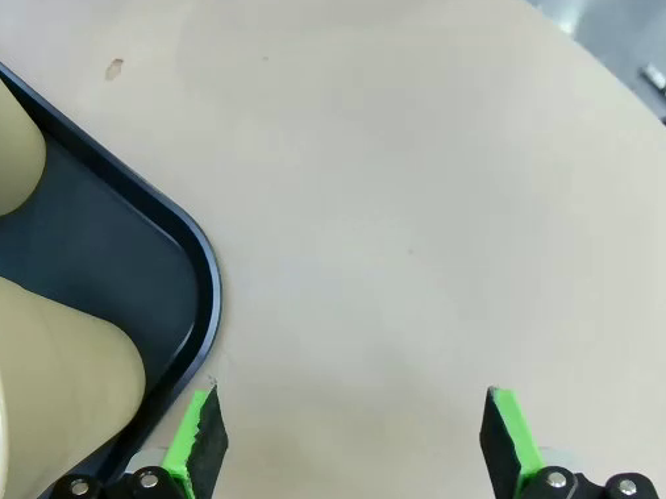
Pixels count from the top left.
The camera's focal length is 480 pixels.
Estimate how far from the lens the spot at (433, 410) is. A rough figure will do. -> around 249 mm
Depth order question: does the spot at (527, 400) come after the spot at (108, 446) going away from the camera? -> yes
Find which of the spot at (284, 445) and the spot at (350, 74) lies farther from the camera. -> the spot at (350, 74)
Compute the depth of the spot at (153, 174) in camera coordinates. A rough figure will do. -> around 257 mm
